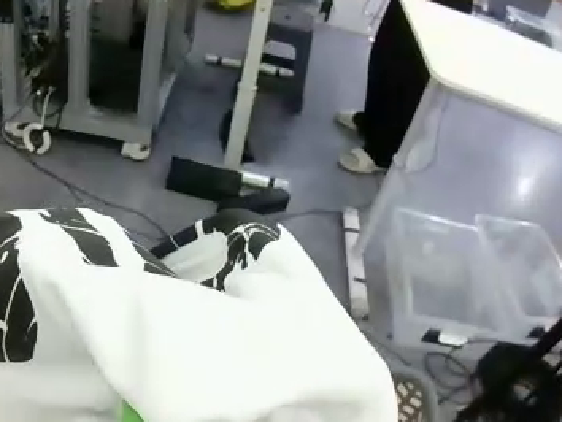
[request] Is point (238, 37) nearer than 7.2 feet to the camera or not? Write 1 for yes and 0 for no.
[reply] 0
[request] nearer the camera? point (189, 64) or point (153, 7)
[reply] Point (153, 7).
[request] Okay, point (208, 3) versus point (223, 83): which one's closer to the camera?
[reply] Point (223, 83).
